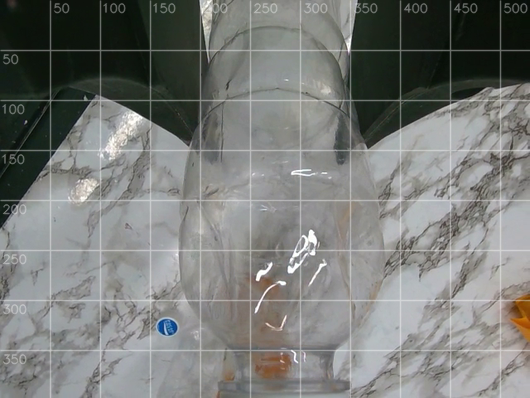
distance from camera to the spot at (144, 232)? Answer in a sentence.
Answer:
Looking through the camera, the spot at (144, 232) is about 37.3 centimetres away.
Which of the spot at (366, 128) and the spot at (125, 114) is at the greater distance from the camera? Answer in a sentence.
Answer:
For the spot at (366, 128) versus the spot at (125, 114), the deeper object is the spot at (125, 114).
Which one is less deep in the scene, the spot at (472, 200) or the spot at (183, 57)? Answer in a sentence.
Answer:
Depth-wise, of the spot at (472, 200) and the spot at (183, 57), the nearer is the spot at (183, 57).
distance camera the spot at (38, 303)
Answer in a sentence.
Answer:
The z-distance from the camera to the spot at (38, 303) is 39.5 centimetres.
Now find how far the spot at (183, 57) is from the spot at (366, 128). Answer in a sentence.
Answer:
The estimated distance from the spot at (183, 57) to the spot at (366, 128) is 6.2 centimetres.
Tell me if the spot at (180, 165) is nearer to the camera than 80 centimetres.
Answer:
yes
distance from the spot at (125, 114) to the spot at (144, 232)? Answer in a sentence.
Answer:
Between the spot at (125, 114) and the spot at (144, 232), the distance is 13.3 centimetres.
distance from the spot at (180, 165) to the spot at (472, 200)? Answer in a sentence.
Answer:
The segment joining the spot at (180, 165) and the spot at (472, 200) has a length of 33.6 centimetres.
